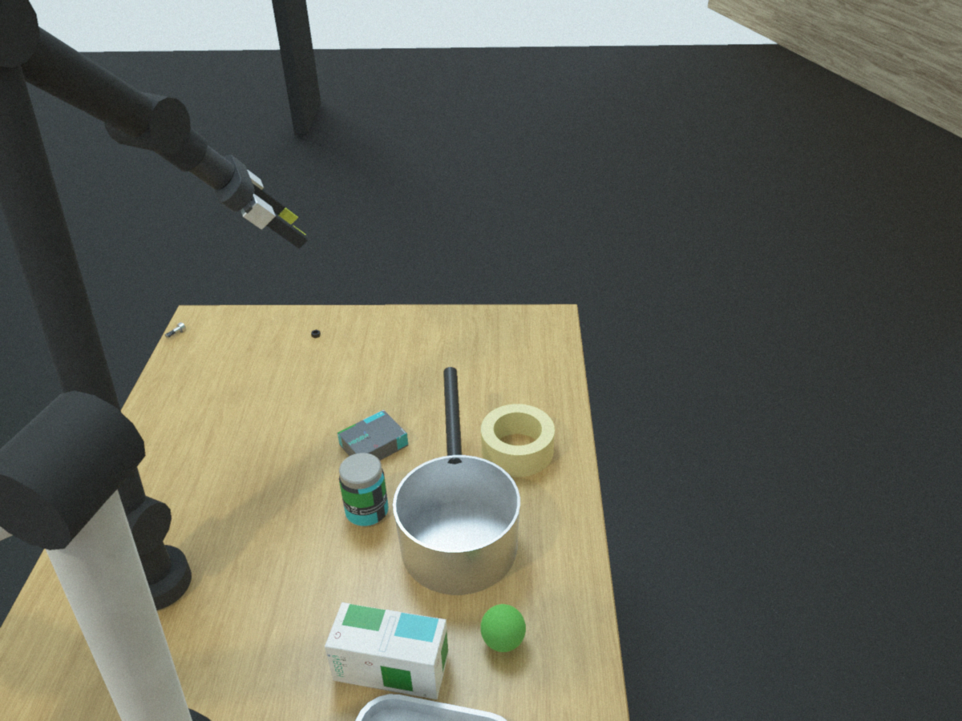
Please tell me whether the spot at 79,202 or the jar at pixel 363,489 is farther from the camera.
=> spot at 79,202
Camera-to-ball at pixel 503,628 range? Give it in cm.
=> 97.0
distance from camera to the spot at 915,255? Give it in cm.
=> 312.0
